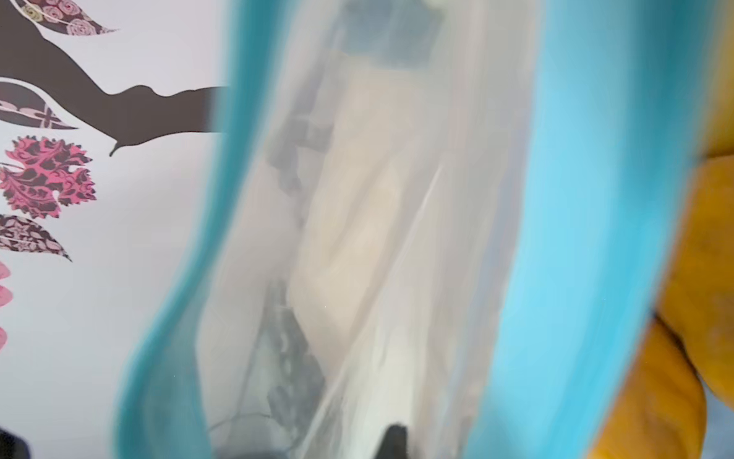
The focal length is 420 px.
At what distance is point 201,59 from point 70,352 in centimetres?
37.5

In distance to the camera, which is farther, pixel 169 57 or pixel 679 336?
pixel 169 57

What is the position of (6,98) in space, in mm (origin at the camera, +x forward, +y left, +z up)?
(467, 349, 122)

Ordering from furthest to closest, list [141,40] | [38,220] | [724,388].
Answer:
[38,220] > [141,40] > [724,388]

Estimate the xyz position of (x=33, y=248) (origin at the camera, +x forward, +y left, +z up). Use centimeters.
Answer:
(52.9, 36.3, -1.8)

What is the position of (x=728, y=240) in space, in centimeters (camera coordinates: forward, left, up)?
(11.5, -11.4, -0.4)

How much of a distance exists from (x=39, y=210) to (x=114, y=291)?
4.70 inches

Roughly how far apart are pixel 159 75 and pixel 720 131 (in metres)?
0.534

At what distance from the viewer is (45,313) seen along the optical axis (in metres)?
0.559

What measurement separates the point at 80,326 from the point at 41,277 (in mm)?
74

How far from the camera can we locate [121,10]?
0.470 metres

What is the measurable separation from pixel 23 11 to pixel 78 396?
431 millimetres

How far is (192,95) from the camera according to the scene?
526mm

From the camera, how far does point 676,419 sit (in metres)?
0.120

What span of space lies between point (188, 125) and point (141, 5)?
0.406 ft

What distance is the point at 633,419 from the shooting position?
121mm

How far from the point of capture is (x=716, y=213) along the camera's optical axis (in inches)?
4.71

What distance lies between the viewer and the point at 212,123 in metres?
0.547

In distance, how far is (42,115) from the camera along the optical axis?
48.3 cm

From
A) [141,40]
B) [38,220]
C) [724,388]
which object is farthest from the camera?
[38,220]

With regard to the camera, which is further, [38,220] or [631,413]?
[38,220]

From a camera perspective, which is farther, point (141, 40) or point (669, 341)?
point (141, 40)

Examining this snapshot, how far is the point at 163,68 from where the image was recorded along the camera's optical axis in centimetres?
50.5
